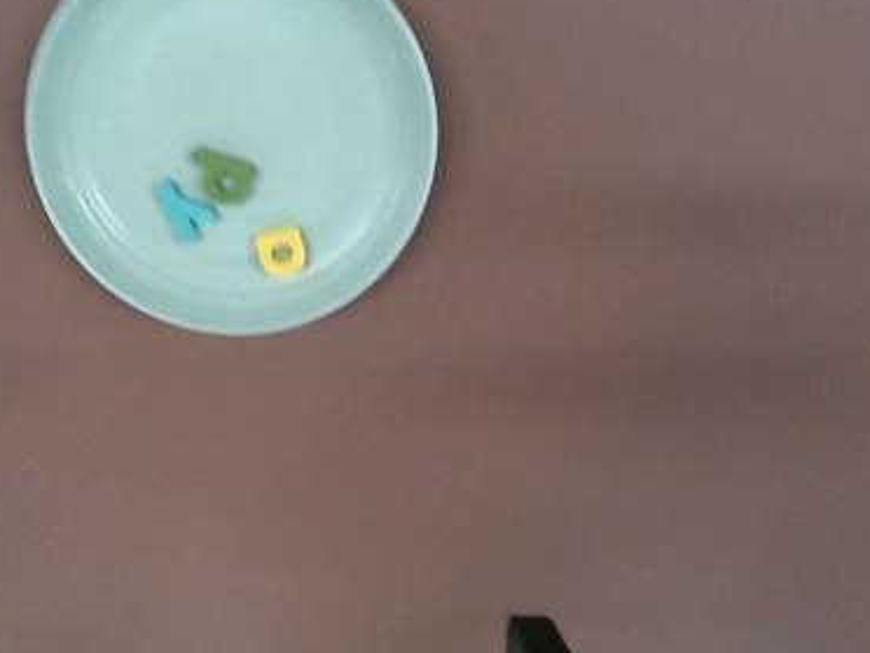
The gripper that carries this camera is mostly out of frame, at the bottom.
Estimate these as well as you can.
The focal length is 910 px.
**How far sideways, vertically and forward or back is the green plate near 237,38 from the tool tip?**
Left: 20 mm, up: 156 mm, forward: 292 mm.

